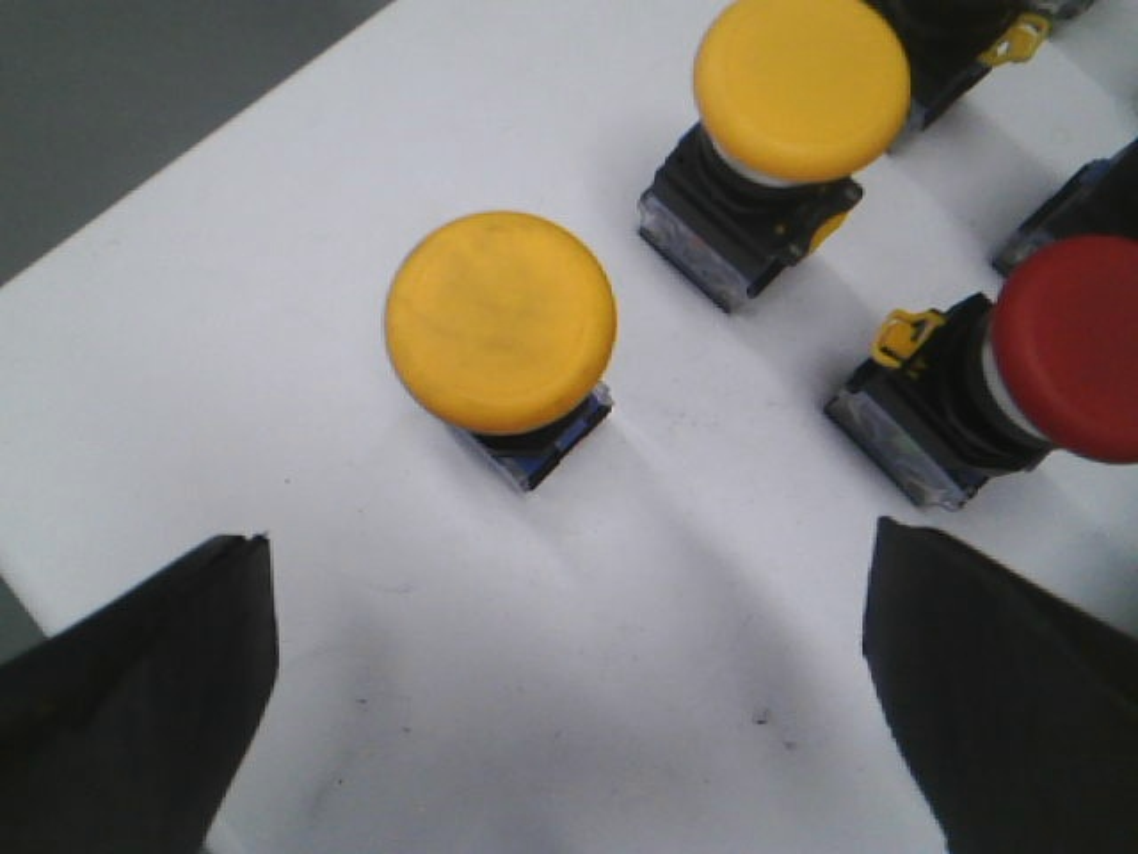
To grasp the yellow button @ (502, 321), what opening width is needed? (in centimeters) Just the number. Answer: 3.7
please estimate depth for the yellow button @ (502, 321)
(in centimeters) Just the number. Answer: 14.0
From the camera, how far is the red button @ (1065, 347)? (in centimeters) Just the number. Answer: 14.0
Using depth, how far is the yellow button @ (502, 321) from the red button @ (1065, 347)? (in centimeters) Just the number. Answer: 9.0
